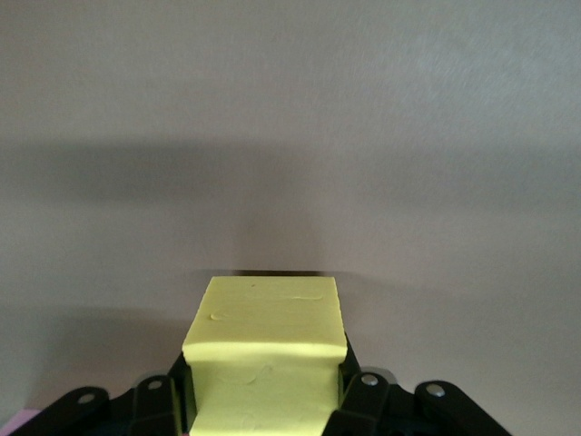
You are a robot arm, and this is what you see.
Find the distance between the point at [327, 94] and the camera. Answer in centimetres. Return JSON.
Answer: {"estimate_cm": 17}
Camera distance of the point at [230, 167] (centimetres)? Return JSON.
Answer: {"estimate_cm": 18}
Depth reading at the point at [44, 222] (centimetres)? Return JSON.
Answer: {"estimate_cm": 19}
